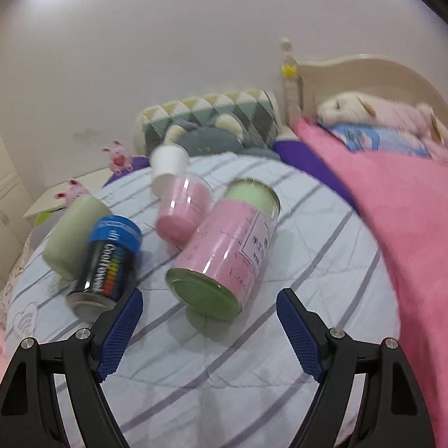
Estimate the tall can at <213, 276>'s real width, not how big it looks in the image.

around 6.1 cm

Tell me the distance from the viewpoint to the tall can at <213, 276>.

around 13.9 cm

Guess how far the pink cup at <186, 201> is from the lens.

around 23.2 cm

